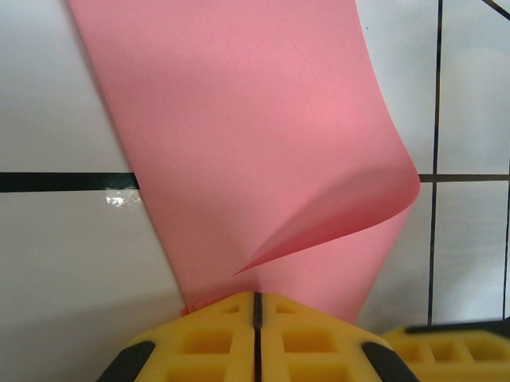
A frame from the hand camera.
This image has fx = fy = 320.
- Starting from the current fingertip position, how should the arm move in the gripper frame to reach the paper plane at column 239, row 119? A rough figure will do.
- Head 0 inches to the left, 2 inches up and 1 inch forward.
